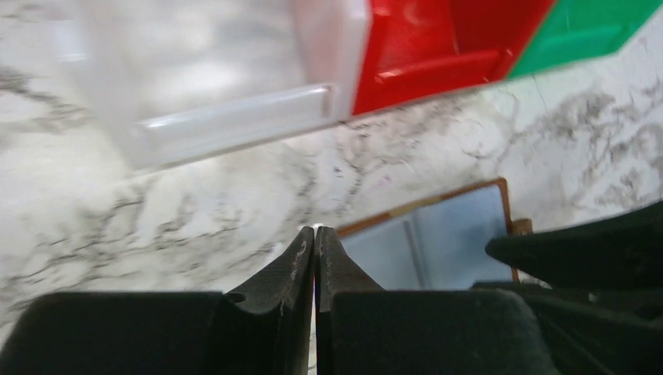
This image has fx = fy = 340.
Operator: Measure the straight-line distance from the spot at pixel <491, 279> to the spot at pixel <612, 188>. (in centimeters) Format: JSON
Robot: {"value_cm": 17.5}
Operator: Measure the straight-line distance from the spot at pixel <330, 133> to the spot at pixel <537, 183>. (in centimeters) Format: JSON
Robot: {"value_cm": 19.9}
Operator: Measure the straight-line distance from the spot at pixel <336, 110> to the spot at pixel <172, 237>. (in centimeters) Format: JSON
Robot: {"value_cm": 12.3}
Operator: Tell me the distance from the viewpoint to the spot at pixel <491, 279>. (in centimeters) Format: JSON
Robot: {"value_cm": 27.9}
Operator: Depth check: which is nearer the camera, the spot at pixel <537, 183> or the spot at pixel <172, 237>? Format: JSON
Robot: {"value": "spot at pixel <172, 237>"}
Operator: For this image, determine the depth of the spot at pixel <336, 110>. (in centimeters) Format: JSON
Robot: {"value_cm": 19.2}
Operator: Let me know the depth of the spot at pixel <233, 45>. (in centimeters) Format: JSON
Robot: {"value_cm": 20.1}
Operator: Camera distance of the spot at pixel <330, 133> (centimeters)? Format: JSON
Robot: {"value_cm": 23.0}
